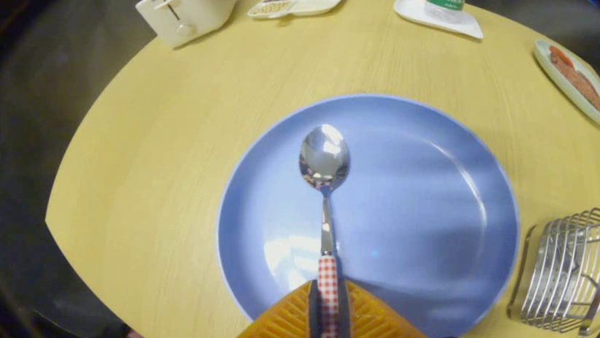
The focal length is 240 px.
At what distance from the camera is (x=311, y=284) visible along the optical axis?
129mm

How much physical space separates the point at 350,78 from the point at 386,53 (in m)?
0.069

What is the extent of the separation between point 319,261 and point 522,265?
167mm

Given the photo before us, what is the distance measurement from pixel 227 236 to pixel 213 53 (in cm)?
32.6

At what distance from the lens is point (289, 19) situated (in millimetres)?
321

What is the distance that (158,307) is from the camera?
0.166 m

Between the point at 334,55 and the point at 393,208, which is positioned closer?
the point at 393,208

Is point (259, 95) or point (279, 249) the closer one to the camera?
point (279, 249)

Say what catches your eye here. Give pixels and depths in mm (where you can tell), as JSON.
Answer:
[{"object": "metal spoon", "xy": [324, 163], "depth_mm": 173}, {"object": "wire cutlery holder", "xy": [571, 269]}, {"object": "pale green plate", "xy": [575, 83]}, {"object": "cream toaster", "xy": [185, 4]}, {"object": "large blue plate", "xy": [436, 211], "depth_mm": 145}, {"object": "divided white tray", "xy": [296, 1]}]

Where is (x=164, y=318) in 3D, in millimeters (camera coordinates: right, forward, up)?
(-142, 160, -159)

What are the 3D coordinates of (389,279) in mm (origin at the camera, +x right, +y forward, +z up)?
(58, 133, -83)

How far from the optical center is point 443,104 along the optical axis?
19.3 centimetres

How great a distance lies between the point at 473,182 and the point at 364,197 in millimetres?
86

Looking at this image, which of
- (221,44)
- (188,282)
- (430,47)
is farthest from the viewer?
(221,44)

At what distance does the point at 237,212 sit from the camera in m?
0.160

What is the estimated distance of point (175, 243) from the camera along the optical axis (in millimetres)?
193

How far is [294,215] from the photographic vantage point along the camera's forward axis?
0.545 feet

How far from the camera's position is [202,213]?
200 millimetres
